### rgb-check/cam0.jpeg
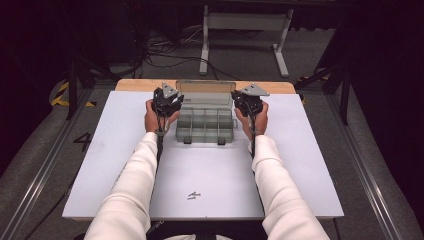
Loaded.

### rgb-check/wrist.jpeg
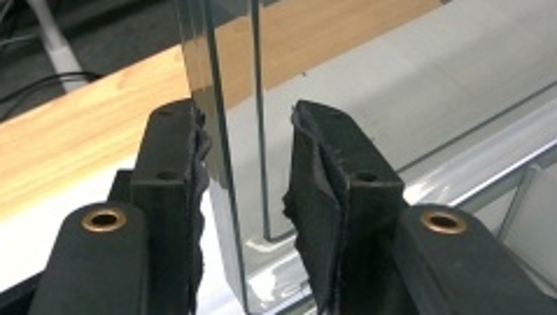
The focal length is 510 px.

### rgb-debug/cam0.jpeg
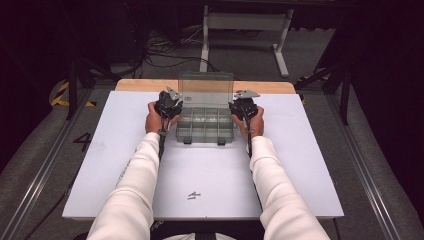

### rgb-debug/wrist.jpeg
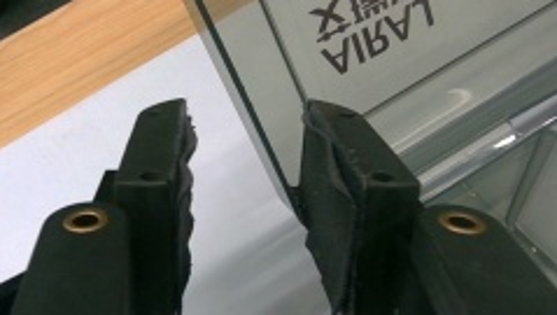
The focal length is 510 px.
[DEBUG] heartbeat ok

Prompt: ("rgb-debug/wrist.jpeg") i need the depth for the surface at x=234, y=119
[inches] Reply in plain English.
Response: The surface at x=234, y=119 lies at roughly 7.0 in from the camera.

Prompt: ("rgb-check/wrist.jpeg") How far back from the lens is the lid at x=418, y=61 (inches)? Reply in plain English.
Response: Along the camera's viewing axis, the lid at x=418, y=61 is 5.8 in out.

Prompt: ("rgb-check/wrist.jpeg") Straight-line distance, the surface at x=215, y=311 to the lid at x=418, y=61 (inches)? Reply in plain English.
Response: From the surface at x=215, y=311 to the lid at x=418, y=61 it is 4.3 in.

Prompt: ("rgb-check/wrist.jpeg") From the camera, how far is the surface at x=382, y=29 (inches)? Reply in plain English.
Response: The camera is separated from the surface at x=382, y=29 by 4.9 in.

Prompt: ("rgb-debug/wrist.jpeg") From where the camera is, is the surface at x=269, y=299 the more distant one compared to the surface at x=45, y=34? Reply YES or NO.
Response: NO

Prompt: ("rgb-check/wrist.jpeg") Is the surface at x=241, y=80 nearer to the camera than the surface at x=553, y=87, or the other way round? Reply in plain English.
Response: Comparing the surface at x=553, y=87 and the surface at x=241, y=80, the smaller distance from the camera belongs to the surface at x=241, y=80.

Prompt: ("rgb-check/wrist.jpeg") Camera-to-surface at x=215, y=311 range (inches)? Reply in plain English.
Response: The distance between the lens and the surface at x=215, y=311 is 7.2 in.

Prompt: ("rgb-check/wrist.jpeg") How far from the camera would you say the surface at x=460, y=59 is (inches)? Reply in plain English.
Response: Looking through the camera, the surface at x=460, y=59 is about 6.4 in away.

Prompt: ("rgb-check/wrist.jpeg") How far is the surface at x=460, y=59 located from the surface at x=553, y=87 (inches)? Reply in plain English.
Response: A string stretched from the surface at x=460, y=59 to the surface at x=553, y=87 would measure 1.9 in.

